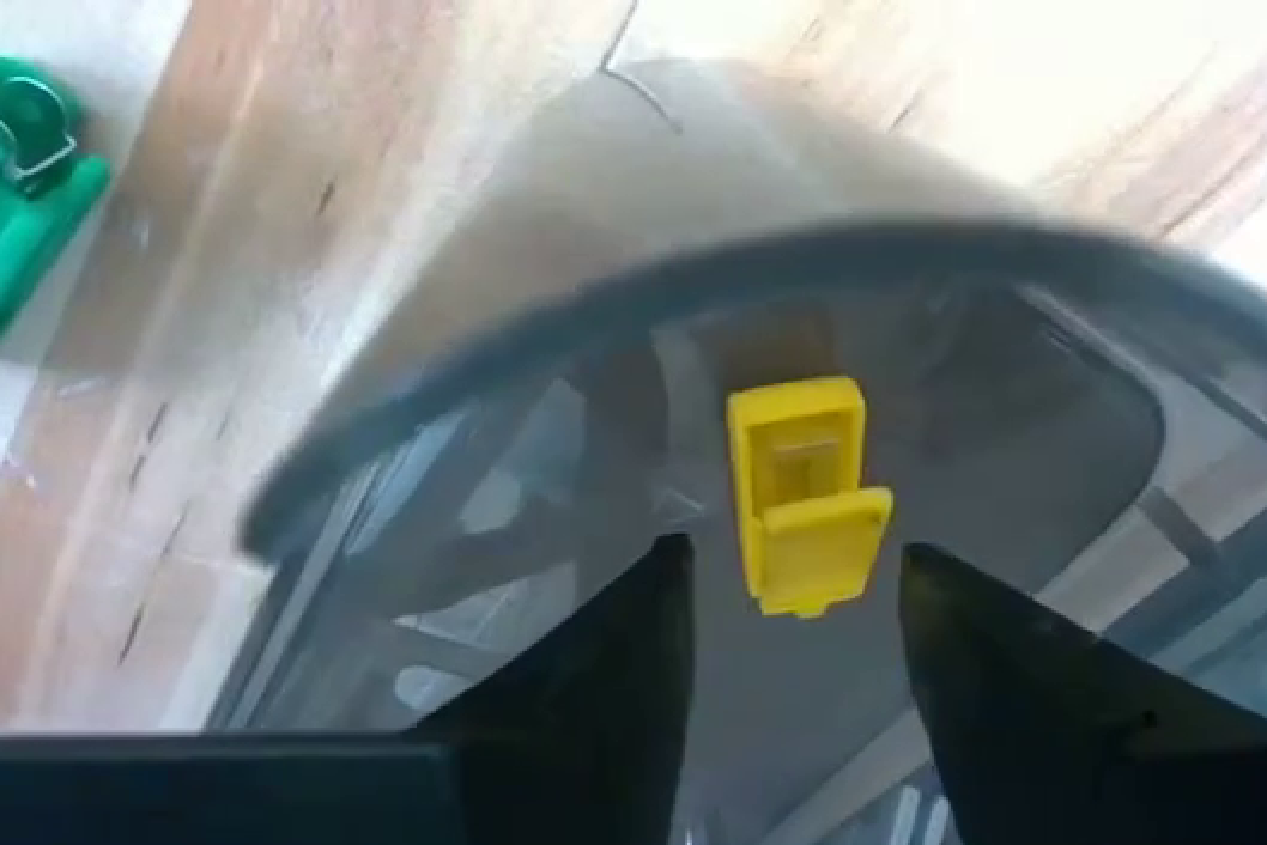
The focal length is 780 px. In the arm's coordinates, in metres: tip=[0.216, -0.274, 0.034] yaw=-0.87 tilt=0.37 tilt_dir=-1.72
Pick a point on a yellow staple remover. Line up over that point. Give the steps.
Yellow staple remover: at (793, 489)
Where the gripper would land: (792, 551)
Gap right in the image: about 0.001 m
Gap up in the image: about 0.008 m
Image right, in the arm's axes = (cos(yaw), sin(yaw)) = (cos(-0.87), sin(-0.87)) = (0.645, -0.764)
Image up, in the arm's axes = (-sin(yaw), cos(yaw)) = (0.764, 0.645)
Move = gap right * image right + gap up * image up = 0.001 * (0.645, -0.764) + 0.008 * (0.764, 0.645) = (0.007, 0.004) m
Target = tip + move = (0.216, -0.274) + (0.007, 0.004) = (0.223, -0.270) m
Distance to move = sqrt(0.007^2 + 0.004^2) = 0.008 m
Lined up before the move (within 0.02 m)? 0.008 < 0.02, so yes
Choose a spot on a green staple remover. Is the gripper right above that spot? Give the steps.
Green staple remover: at (5, 178)
Where the gripper would land: (792, 551)
Gap right in the image: about -0.085 m
Gap up in the image: about 0.054 m
Image right, in the arm's axes = (cos(yaw), sin(yaw)) = (cos(-0.87), sin(-0.87)) = (0.645, -0.764)
Image up, in the arm's axes = (-sin(yaw), cos(yaw)) = (0.764, 0.645)
Move = gap right * image right + gap up * image up = -0.085 * (0.645, -0.764) + 0.054 * (0.764, 0.645) = (-0.014, 0.100) m
Target = tip + move = (0.216, -0.274) + (-0.014, 0.100) = (0.202, -0.174) m
Distance to move = sqrt((-0.014)^2 + 0.100^2) = 0.101 m
Lined up (within 0.02 m)? 0.101 >= 0.02, so no
